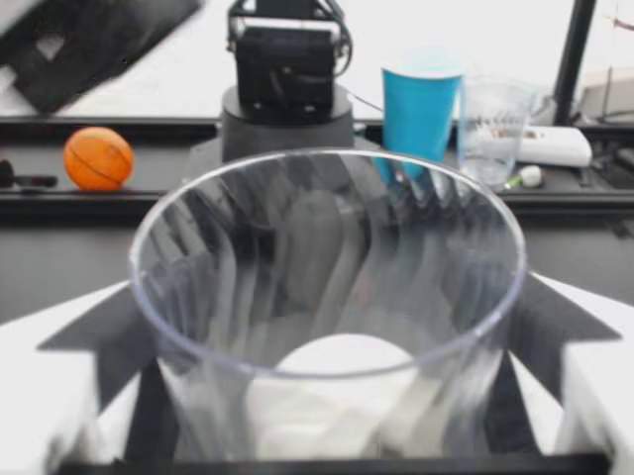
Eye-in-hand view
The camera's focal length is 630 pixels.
Input: Could you tell me how far apart the orange ball at (97, 159) and the blue cup at (421, 104) really are (centimeters)?
Output: 31.3cm
Input: How far from the camera would you say pixel (529, 30) is (centimeters)?
Output: 76.1cm
Input: Note to self: check how much farther pixel (532, 21) is from the camera than pixel (79, 170). In centimeters, please.
Output: 16.7cm
Input: From the camera, how far is pixel (572, 193) (centimeters)?
Output: 61.6cm
Input: distance camera the blue cup at (421, 104)
In centimeters, please.
Output: 61.9cm
Input: What's the distance from my viewpoint to the orange ball at (97, 159) (centimeters)?
Output: 59.0cm
Input: How far is pixel (224, 97) from me, looking through this camera (centimeters)?
Output: 57.7cm
